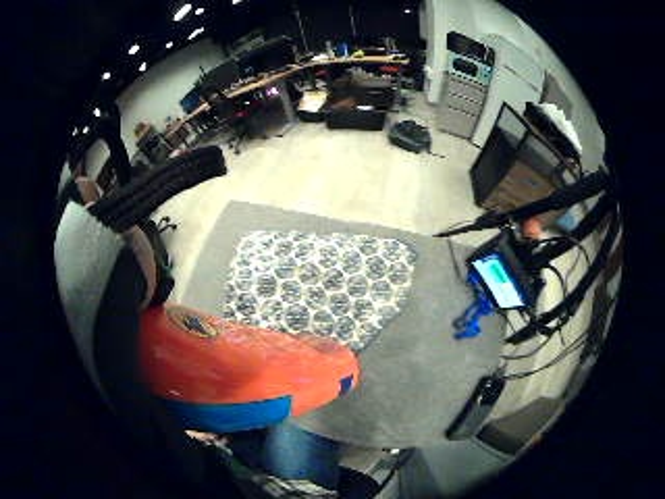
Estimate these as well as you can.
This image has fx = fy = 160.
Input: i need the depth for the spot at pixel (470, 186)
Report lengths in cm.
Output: 89.9 cm or so.
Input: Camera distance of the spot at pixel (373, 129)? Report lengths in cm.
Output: Close to 131.6 cm.
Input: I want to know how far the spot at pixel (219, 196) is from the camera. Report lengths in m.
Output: Estimated at 1.319 m.
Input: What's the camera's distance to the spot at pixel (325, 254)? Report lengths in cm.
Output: I'd estimate 26.8 cm.
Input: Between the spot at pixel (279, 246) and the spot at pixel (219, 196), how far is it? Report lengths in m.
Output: About 1.574 m apart.
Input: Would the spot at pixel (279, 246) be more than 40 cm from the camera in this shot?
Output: no
